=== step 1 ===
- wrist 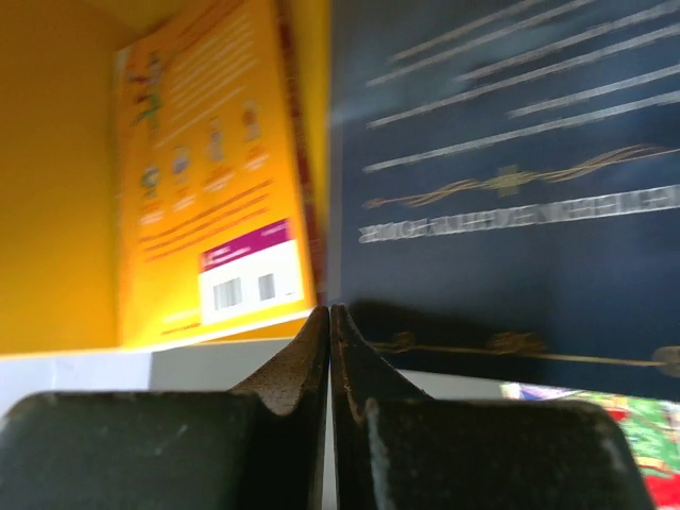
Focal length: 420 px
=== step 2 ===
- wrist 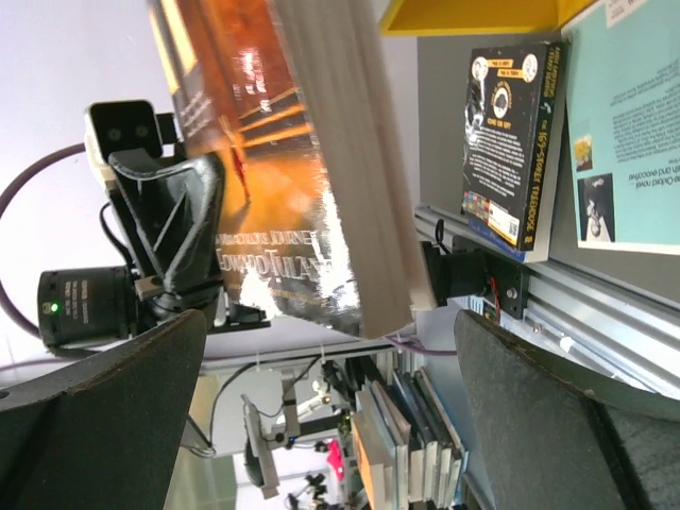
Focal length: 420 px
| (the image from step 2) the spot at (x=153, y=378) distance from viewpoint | 4.1 in |
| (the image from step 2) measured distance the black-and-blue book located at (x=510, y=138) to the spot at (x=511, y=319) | 9.2 in |
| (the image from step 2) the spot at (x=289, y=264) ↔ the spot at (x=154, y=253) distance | 4.4 in |
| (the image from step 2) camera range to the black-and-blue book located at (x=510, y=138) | 16.6 in |
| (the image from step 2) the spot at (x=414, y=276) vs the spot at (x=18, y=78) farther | the spot at (x=18, y=78) |
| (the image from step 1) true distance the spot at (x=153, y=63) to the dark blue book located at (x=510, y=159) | 9.1 in |
